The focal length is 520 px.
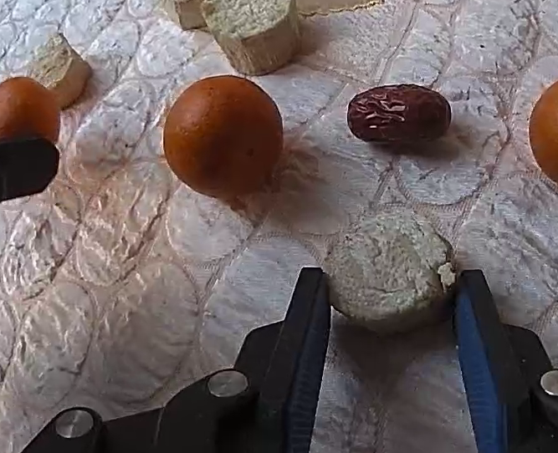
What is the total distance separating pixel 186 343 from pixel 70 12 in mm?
169

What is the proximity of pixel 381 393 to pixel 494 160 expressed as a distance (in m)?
0.072

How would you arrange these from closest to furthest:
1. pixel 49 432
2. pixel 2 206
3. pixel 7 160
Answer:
pixel 49 432, pixel 7 160, pixel 2 206

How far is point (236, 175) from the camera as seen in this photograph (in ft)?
0.453

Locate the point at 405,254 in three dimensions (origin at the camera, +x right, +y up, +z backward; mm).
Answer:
(29, -7, -118)

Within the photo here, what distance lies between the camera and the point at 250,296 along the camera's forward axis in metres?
0.143

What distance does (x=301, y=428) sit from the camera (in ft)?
0.279

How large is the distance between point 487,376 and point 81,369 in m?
0.119

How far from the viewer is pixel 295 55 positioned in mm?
171

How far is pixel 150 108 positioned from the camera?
18.1cm

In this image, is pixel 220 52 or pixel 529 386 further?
pixel 220 52

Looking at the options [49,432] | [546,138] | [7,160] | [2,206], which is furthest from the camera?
[2,206]

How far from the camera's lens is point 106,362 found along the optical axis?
147 mm

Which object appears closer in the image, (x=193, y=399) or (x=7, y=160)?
(x=193, y=399)

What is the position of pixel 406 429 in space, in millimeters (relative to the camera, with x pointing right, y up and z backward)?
(29, -51, -118)

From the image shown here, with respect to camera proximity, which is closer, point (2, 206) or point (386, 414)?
point (386, 414)

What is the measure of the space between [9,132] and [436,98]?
0.131m

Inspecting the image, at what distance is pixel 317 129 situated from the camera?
6.19 inches

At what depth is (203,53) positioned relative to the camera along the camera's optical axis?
0.602ft

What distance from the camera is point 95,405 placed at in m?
0.143

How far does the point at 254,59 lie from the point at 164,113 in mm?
38

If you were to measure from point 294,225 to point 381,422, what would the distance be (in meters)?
0.060

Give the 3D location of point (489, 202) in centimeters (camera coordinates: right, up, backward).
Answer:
(5.8, 0.6, -13.4)
